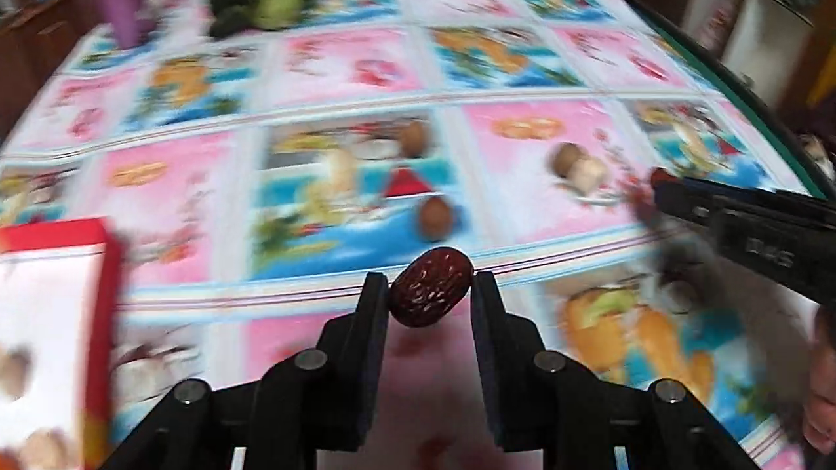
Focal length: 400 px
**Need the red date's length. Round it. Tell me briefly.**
Around 3cm long.

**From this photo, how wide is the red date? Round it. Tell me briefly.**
2cm, roughly.

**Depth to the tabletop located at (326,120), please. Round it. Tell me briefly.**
28cm from the camera.

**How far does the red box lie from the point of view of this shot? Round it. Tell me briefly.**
Estimated at 17cm.

